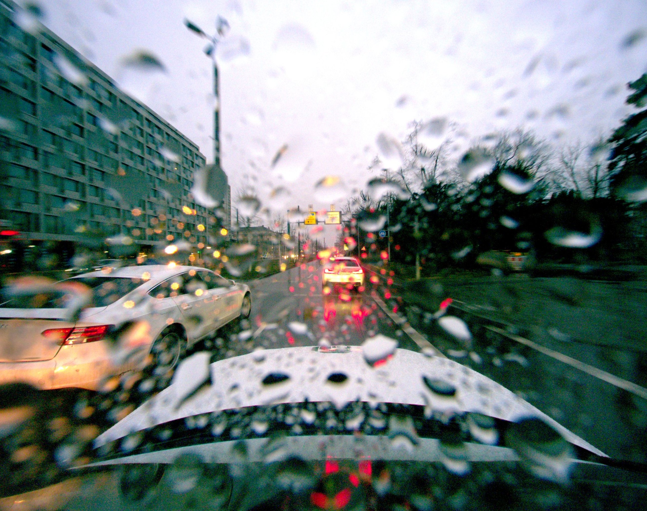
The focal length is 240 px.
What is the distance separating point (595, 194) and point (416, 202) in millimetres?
15618

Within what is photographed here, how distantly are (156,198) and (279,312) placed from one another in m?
10.1

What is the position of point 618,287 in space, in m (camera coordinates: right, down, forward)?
(11.06, 1.26, 9.22)

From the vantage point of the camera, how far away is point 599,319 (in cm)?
550

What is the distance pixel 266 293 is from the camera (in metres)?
10.0

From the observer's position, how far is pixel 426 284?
12517 mm

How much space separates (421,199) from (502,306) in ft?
61.5

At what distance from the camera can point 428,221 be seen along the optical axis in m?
27.8

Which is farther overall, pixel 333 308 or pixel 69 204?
pixel 69 204

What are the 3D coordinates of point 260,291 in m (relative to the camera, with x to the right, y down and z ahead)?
(-2.84, 1.58, 10.26)

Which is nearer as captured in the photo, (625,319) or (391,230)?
(625,319)

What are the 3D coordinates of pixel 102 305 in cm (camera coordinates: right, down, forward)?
(-226, 51, 243)

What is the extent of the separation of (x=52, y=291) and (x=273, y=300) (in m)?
6.22

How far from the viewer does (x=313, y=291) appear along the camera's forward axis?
9.87 m

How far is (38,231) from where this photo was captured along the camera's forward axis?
1368 cm

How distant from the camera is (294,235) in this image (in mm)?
32847

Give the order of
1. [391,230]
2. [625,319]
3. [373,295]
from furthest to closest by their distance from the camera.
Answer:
1. [391,230]
2. [373,295]
3. [625,319]

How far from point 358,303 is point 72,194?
47.6m

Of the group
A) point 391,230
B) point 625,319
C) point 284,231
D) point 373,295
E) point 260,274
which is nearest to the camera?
point 625,319

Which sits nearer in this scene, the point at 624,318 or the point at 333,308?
the point at 624,318

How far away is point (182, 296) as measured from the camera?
3.65 metres

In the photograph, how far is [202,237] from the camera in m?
9.01

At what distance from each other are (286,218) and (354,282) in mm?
24447
